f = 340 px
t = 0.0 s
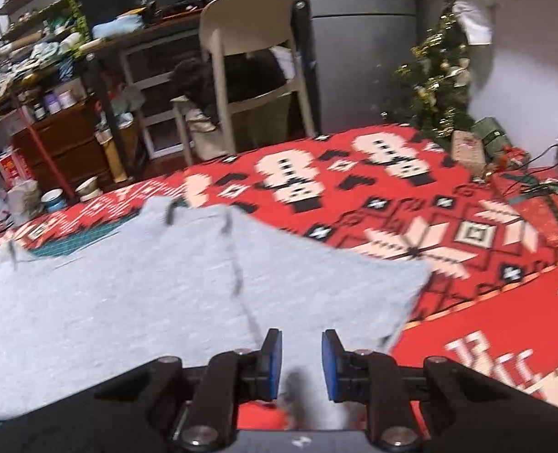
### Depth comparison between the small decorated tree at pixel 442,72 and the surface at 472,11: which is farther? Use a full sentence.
Depth comparison of the small decorated tree at pixel 442,72 and the surface at 472,11: the farther is the small decorated tree at pixel 442,72.

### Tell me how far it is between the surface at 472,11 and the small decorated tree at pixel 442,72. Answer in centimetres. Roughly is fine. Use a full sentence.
The small decorated tree at pixel 442,72 lies at a distance from the surface at 472,11 of about 32 centimetres.

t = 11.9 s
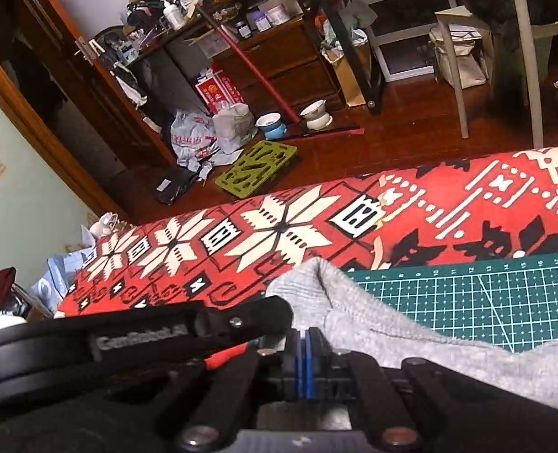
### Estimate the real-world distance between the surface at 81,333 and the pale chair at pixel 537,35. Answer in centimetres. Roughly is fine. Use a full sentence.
The direct distance between the surface at 81,333 and the pale chair at pixel 537,35 works out to 86 centimetres.

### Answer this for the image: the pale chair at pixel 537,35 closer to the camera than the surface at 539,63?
Yep

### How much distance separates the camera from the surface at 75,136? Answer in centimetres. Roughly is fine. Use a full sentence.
The range from the camera to the surface at 75,136 is 247 centimetres.

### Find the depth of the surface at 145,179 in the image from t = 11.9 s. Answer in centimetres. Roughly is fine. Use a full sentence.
The distance from the camera to the surface at 145,179 in the image from t = 11.9 s is 218 centimetres.

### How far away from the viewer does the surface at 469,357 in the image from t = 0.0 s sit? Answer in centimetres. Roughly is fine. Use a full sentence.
The estimated depth of the surface at 469,357 in the image from t = 0.0 s from the camera is 18 centimetres.

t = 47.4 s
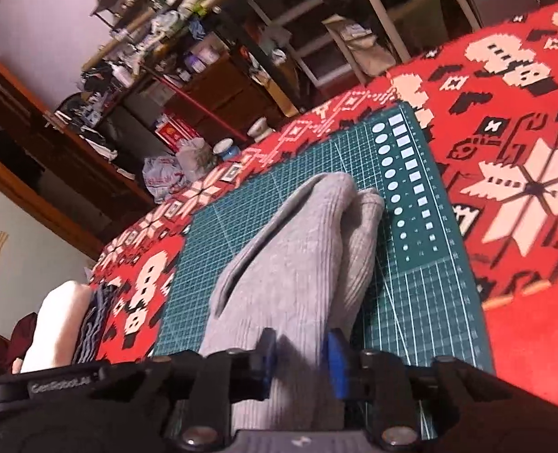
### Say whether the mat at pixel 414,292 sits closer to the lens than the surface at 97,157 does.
Yep

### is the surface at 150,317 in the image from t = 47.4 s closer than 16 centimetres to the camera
Nope

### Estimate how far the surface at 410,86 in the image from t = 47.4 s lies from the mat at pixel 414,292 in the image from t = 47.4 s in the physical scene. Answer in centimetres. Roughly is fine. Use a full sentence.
The 3D distance between the mat at pixel 414,292 in the image from t = 47.4 s and the surface at 410,86 in the image from t = 47.4 s comes to 24 centimetres.

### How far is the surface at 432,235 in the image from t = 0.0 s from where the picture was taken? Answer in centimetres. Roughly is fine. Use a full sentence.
The surface at 432,235 in the image from t = 0.0 s has a depth from the camera of 27 centimetres.

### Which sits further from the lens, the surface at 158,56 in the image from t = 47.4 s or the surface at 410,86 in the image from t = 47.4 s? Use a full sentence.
Between the surface at 158,56 in the image from t = 47.4 s and the surface at 410,86 in the image from t = 47.4 s, the one that lies farther from the camera is the surface at 158,56 in the image from t = 47.4 s.

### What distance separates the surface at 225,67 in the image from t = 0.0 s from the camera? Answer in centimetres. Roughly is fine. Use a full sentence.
The camera is separated from the surface at 225,67 in the image from t = 0.0 s by 88 centimetres.

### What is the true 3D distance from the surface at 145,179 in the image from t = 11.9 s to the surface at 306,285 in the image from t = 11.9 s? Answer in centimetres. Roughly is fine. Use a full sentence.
The direct distance between the surface at 145,179 in the image from t = 11.9 s and the surface at 306,285 in the image from t = 11.9 s works out to 224 centimetres.

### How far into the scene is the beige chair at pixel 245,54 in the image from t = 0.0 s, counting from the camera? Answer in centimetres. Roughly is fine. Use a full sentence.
Along the camera's viewing axis, the beige chair at pixel 245,54 in the image from t = 0.0 s is 90 centimetres out.

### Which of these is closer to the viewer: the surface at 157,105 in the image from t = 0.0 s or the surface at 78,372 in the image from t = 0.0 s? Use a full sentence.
Of the two, the surface at 157,105 in the image from t = 0.0 s and the surface at 78,372 in the image from t = 0.0 s, the one nearest the camera is the surface at 78,372 in the image from t = 0.0 s.

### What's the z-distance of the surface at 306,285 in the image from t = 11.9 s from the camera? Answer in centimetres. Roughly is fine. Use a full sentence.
The camera sees the surface at 306,285 in the image from t = 11.9 s at a depth of 18 centimetres.

